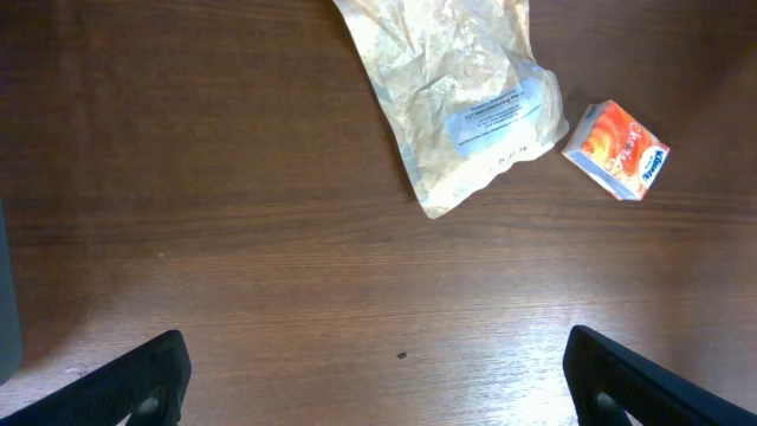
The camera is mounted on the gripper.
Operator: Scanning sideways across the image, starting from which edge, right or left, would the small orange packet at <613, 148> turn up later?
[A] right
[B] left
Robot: B
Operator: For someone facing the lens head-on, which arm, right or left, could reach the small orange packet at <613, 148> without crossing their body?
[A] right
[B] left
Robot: B
